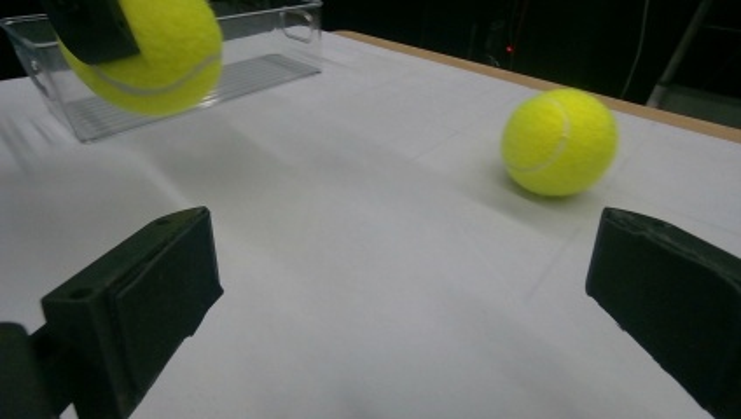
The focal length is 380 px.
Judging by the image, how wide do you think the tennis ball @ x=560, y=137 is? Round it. 6 cm
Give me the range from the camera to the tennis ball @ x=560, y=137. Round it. 21 cm
